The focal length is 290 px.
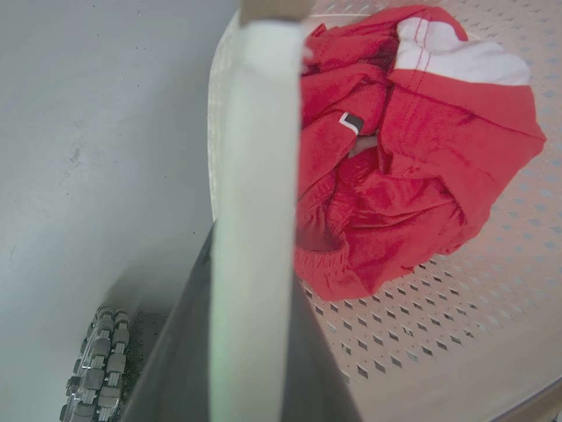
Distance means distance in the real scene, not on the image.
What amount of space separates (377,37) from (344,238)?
0.141m

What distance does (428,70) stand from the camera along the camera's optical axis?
0.185m

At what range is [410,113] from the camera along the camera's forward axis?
0.642 ft

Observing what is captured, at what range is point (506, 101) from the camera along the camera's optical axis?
194mm

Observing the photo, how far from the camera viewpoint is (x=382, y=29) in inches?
7.94

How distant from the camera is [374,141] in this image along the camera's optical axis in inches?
8.24

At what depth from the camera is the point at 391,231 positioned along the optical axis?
0.213 metres

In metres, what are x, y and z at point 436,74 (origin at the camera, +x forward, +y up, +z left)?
(0.186, 0.086, -0.097)

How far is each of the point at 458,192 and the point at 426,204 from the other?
2.1cm

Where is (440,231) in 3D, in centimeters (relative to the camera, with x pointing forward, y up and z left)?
(22.0, -1.4, -11.5)

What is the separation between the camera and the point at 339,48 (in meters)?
0.198

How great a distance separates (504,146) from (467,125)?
0.106ft

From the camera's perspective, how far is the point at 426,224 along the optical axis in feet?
0.697

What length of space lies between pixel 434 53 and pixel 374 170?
0.081m
